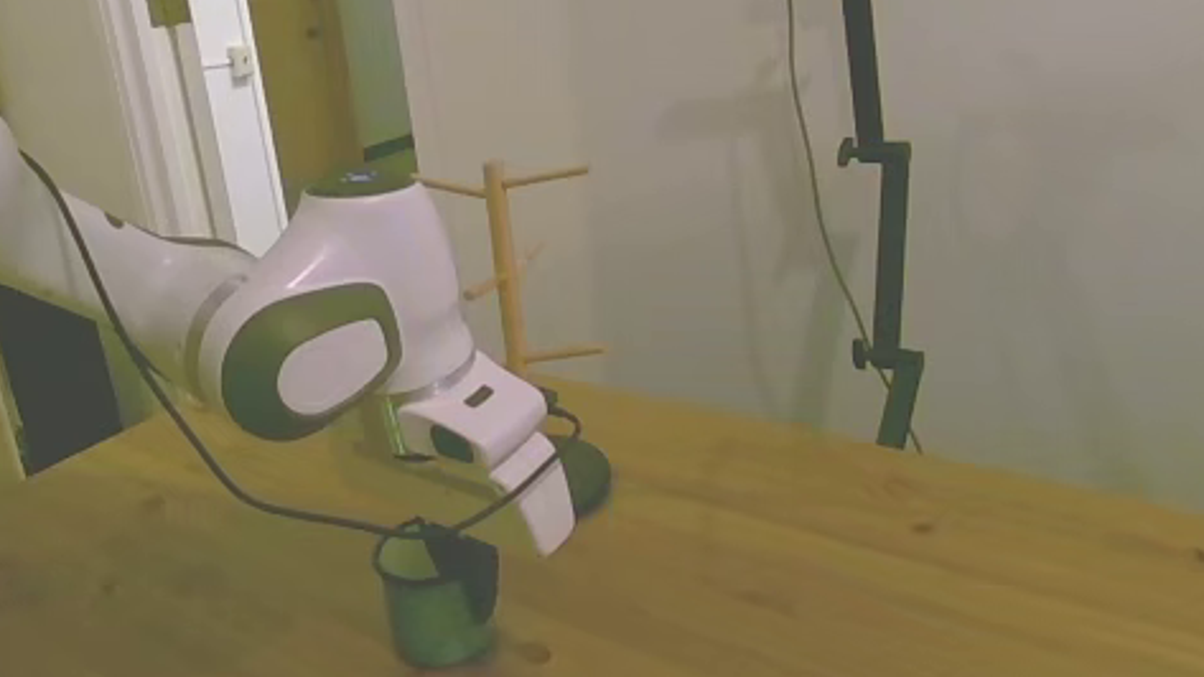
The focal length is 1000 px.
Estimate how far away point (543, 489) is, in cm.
62.3
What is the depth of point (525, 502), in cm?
61.3
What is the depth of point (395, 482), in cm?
70.8
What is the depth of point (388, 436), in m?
0.642
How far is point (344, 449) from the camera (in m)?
0.735
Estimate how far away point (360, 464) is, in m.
0.730
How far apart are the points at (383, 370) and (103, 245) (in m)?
0.183
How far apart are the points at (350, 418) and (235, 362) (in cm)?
18.6
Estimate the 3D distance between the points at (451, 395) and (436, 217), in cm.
11.3
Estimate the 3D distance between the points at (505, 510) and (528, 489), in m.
0.032
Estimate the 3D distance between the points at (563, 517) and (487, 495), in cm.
5.1
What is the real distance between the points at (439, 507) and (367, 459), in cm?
6.8
